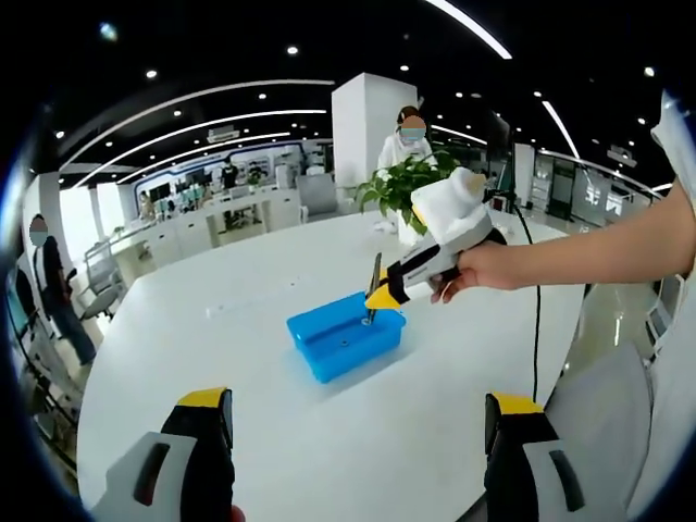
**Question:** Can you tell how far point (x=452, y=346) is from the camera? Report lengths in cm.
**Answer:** The camera is 38.1 cm from point (x=452, y=346).

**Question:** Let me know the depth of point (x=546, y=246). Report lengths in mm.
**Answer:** Roughly 184 mm.

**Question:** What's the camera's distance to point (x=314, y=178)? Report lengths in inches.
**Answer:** I'd estimate 96.9 in.

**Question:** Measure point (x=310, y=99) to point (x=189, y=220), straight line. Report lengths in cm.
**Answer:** My estimate is 342.7 cm.

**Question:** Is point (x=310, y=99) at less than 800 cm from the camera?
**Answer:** Yep

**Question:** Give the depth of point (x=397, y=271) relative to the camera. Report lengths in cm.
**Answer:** Point (x=397, y=271) sits about 29.5 cm away.

